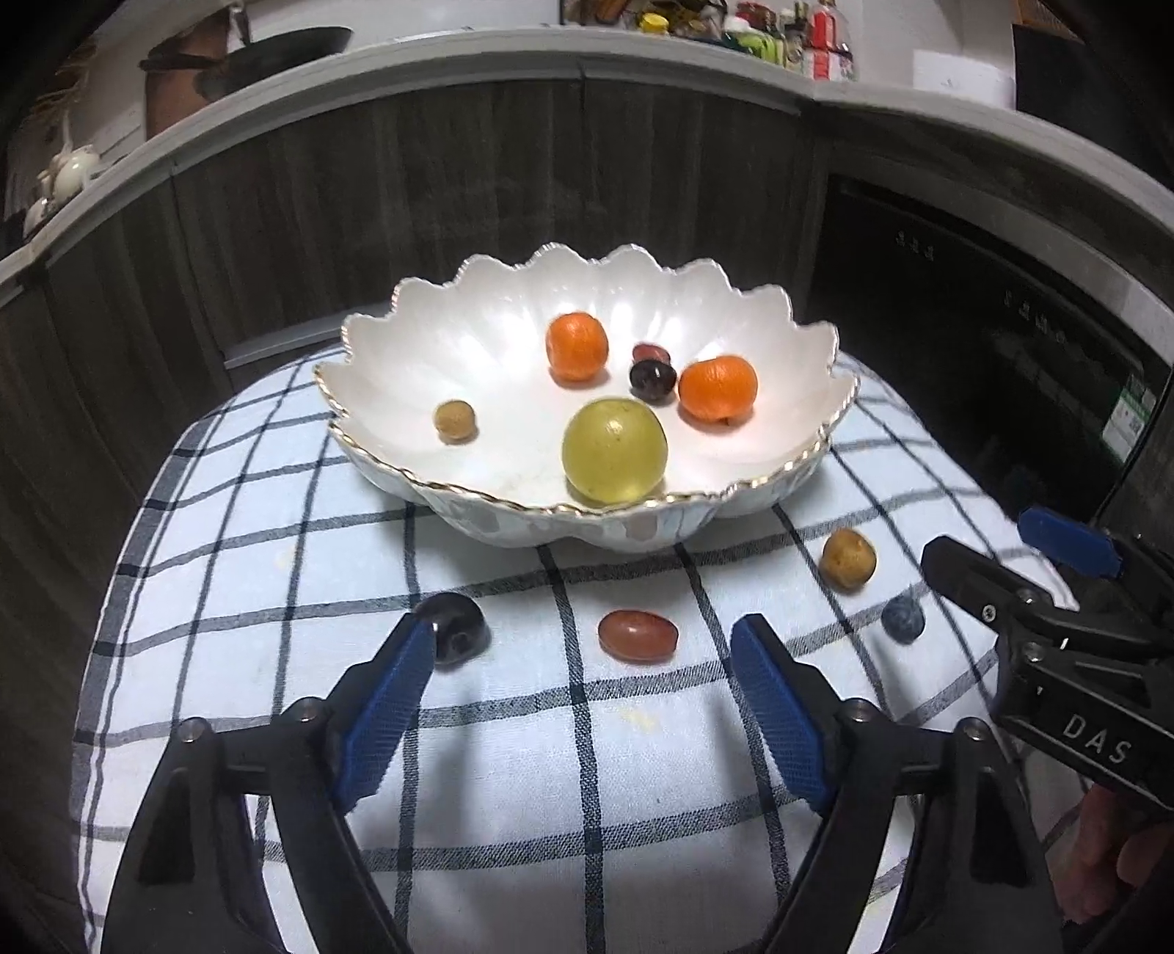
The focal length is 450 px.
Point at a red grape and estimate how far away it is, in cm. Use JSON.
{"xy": [636, 635], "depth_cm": 15.5}
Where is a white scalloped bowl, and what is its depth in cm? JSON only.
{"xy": [771, 323], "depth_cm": 26.2}
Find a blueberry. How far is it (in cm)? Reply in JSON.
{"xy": [902, 618], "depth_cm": 15.4}
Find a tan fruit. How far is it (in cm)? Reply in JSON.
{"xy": [847, 559], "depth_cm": 16.8}
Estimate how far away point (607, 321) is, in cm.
32.6
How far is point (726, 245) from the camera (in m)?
0.614
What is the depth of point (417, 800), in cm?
11.9
